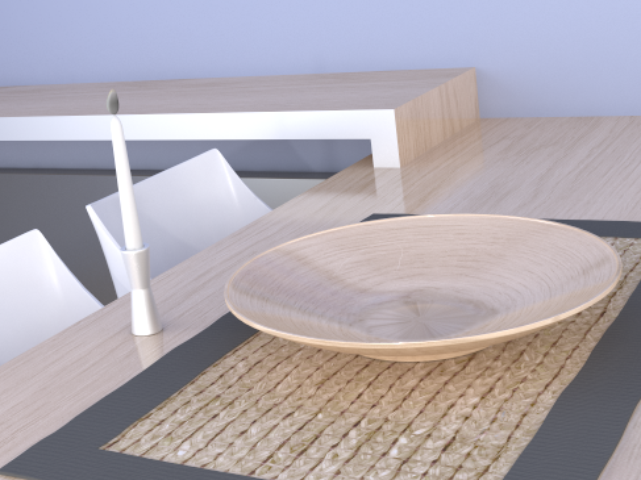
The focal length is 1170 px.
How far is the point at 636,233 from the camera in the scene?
6.00ft

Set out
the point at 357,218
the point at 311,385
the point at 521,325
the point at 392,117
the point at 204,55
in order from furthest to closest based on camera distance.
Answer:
the point at 204,55, the point at 392,117, the point at 357,218, the point at 311,385, the point at 521,325

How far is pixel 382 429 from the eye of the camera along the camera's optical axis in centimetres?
128

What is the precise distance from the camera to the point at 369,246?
171cm

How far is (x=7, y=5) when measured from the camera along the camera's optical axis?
336 centimetres

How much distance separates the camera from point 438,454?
1219 mm

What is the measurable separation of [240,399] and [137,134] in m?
1.41

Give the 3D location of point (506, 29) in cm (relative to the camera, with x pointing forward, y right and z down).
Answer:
(270, 42, -48)

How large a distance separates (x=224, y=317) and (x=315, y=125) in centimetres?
89

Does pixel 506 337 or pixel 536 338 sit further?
pixel 536 338

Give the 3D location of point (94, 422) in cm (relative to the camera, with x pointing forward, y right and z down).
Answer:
(136, -26, 21)

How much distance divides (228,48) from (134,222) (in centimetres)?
154

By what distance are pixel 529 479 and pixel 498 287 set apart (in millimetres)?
472

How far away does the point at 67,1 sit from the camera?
3250mm

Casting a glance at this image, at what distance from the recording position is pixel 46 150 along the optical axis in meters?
3.46

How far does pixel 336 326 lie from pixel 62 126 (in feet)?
4.84

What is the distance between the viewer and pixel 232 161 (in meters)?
3.16

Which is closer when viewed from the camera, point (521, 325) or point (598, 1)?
point (521, 325)

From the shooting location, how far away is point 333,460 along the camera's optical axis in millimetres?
1224

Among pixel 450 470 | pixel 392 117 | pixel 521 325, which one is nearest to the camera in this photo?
pixel 450 470

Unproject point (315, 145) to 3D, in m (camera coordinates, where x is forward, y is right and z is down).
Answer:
(3.02, -0.01, -0.24)

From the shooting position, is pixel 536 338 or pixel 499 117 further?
pixel 499 117

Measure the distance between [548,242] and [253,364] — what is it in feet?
1.45
